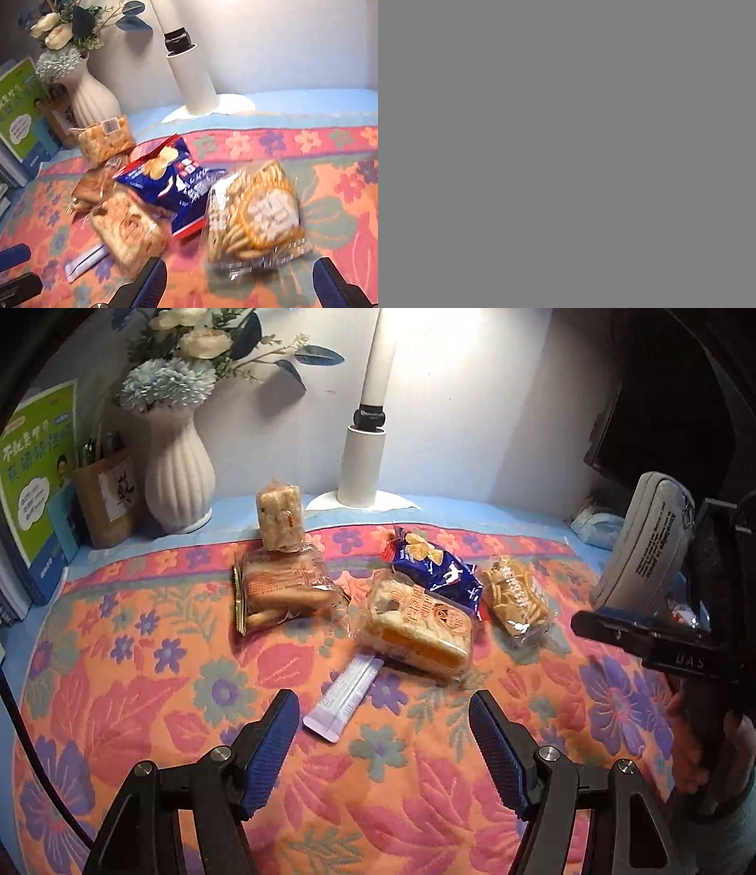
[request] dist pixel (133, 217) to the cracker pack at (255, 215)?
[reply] I get 0.107 m.
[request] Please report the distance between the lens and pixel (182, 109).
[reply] Roughly 0.400 m from the viewpoint.
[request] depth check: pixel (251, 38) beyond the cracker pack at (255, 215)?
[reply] Yes.
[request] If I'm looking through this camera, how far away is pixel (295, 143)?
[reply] Pixel (295, 143) sits about 0.237 m away.
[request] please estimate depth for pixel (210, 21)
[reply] It's roughly 0.341 m from the lens.
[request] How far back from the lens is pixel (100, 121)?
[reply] Close to 0.445 m.
